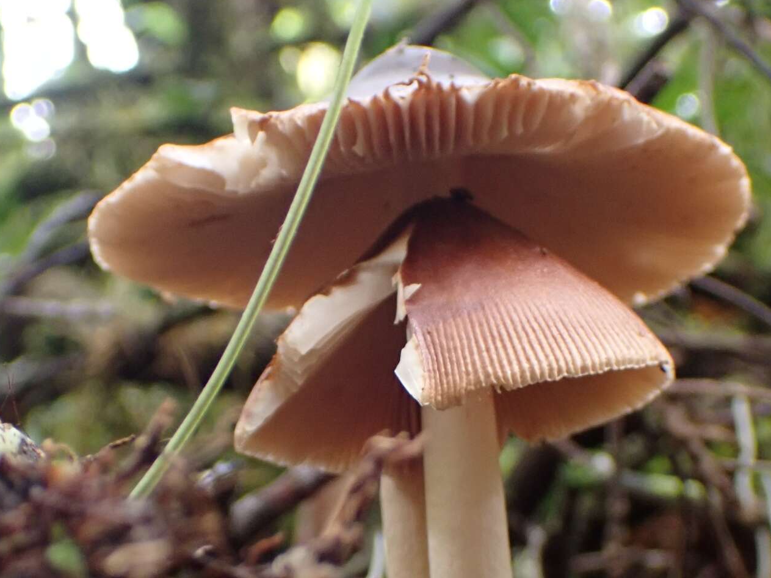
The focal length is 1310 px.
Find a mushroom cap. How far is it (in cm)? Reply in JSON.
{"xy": [414, 155], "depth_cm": 16.9}
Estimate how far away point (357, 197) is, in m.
0.182
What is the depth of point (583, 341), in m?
0.151
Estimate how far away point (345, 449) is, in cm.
19.3
